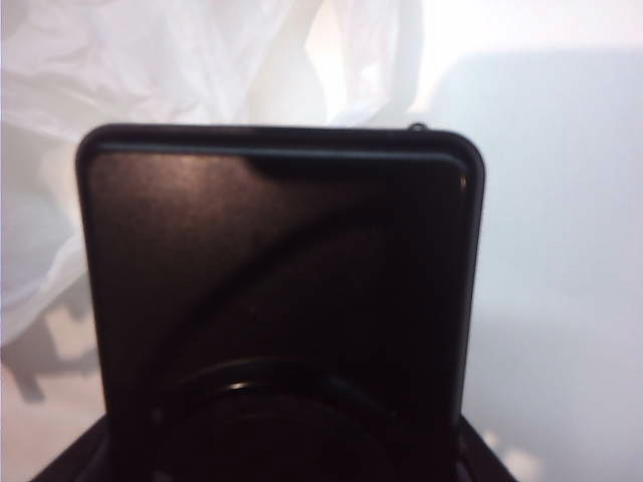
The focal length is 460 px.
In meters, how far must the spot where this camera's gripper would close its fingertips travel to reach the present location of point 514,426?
0.126

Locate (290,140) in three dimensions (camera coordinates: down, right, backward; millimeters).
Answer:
(-17, -6, -77)

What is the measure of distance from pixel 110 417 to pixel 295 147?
0.200 ft

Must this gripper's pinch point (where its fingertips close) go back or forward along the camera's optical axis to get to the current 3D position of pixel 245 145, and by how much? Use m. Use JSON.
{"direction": "back", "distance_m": 0.019}

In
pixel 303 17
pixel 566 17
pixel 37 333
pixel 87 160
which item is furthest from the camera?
pixel 37 333

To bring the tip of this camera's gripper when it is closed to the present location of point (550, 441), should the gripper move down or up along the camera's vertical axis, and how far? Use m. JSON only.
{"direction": "down", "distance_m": 0.041}

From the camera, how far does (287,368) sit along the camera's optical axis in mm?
82

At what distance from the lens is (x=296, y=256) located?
0.078 m

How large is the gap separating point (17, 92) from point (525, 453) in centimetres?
33.3

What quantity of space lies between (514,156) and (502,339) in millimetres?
72

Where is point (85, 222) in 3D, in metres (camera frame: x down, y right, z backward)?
(-0.003, -0.042, -0.080)

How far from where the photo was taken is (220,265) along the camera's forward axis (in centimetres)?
7.9

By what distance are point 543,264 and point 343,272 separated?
12.5cm

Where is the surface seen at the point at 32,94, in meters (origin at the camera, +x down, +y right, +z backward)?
(-0.086, -0.176, -0.273)

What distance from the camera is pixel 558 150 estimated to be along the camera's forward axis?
0.170 metres

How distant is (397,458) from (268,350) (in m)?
0.031

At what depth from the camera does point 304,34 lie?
0.673 ft

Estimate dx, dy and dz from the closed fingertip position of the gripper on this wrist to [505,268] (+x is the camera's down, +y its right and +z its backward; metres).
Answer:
(-0.026, 0.079, -0.084)

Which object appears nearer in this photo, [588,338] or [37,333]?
[588,338]

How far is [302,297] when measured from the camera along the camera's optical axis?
0.079 metres

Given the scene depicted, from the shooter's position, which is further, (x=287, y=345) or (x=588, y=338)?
(x=588, y=338)

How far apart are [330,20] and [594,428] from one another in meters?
0.196

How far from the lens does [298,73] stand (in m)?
0.208

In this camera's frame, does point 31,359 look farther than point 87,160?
Yes

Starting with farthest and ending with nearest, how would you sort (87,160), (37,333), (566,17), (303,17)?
1. (37,333)
2. (303,17)
3. (566,17)
4. (87,160)

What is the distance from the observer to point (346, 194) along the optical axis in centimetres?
7.6

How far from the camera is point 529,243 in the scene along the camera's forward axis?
0.176 m
